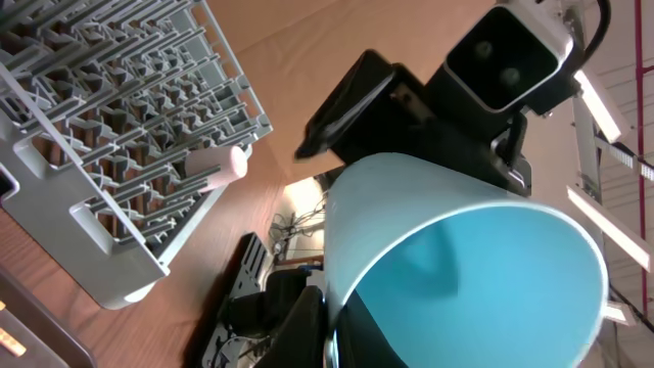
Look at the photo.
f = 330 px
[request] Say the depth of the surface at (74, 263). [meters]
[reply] 0.350m
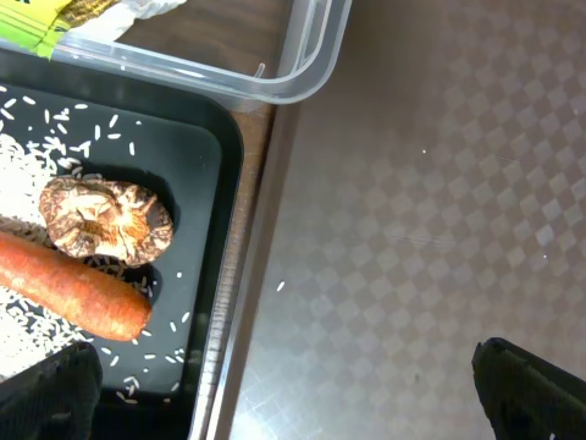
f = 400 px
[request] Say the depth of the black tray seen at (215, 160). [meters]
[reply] 0.224m
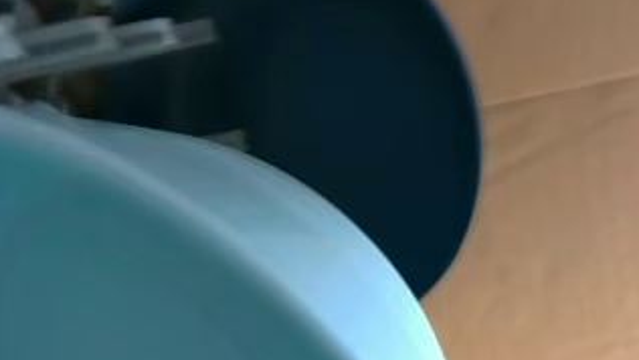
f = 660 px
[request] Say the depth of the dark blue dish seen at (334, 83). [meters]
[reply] 0.324m
